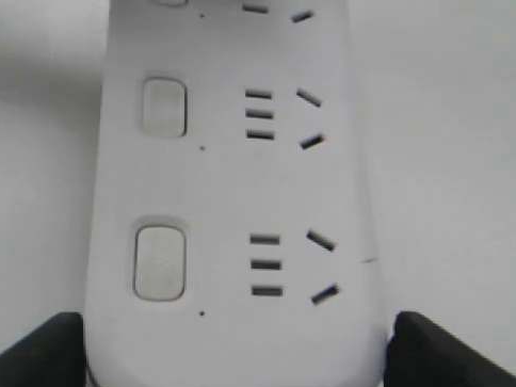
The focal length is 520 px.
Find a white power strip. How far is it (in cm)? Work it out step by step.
Position in the image: (235, 301)
Edges: (94, 208), (369, 208)
Apparent span = 369 - 94 = 275 px
Real span ≈ 6.1 cm
Distance from the camera = focal length * real span / apparent span = 520 * 6.1 / 275 = 11.5 cm
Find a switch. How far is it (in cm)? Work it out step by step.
Position in the image: (159, 261)
Edges: (159, 226), (159, 301)
Apparent span = 301 - 226 = 75 px
Real span ≈ 1.6 cm
Distance from the camera = focal length * real span / apparent span = 520 * 1.6 / 75 = 11.1 cm
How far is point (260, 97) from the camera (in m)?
0.128
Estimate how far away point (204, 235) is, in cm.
11.1
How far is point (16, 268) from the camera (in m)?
0.140
